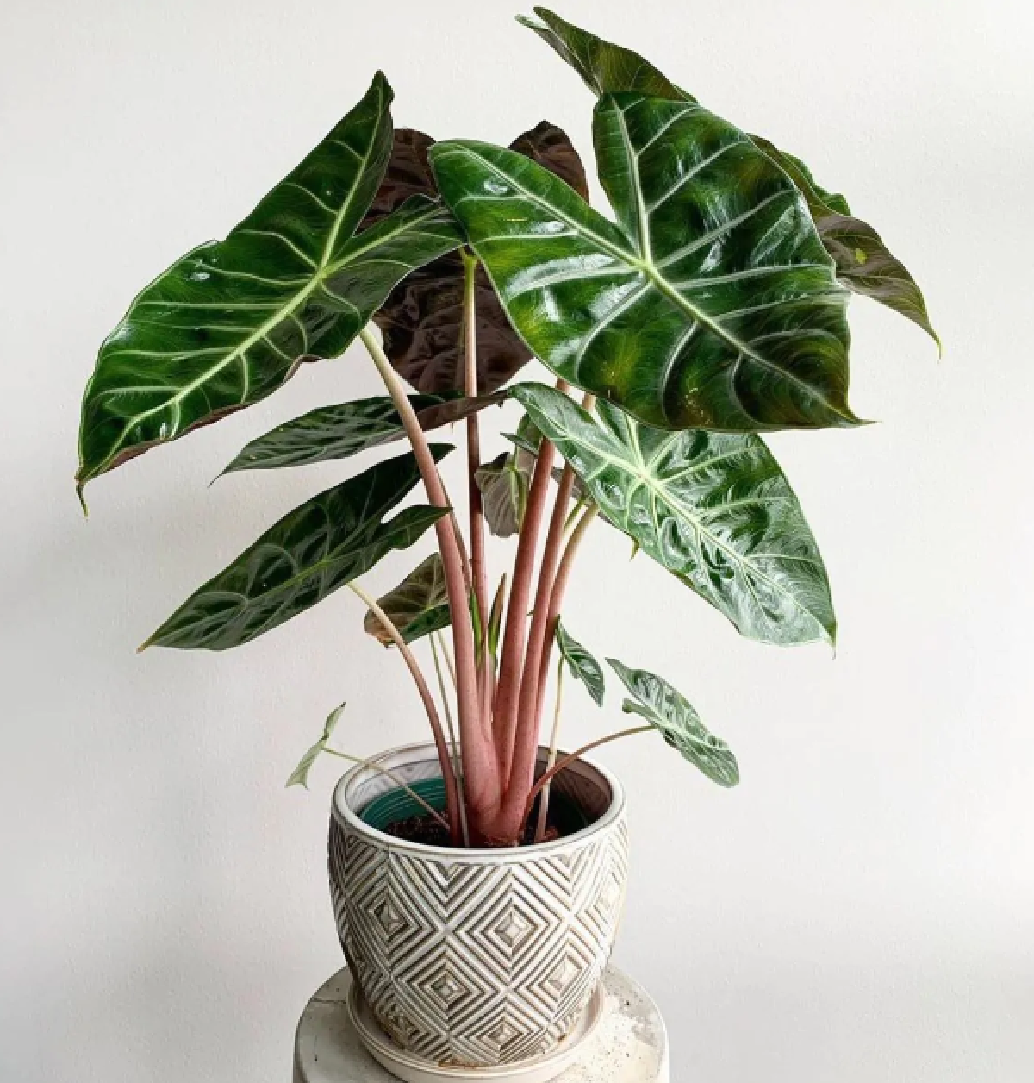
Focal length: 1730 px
- width of the alocasia pink dragon plant @ [581, 444]: 0.508 meters
- the white planter measured width: 0.192 meters
- the alocasia pink dragon plant @ [581, 444] → the green leaf @ [666, 271] length: 0.155 meters
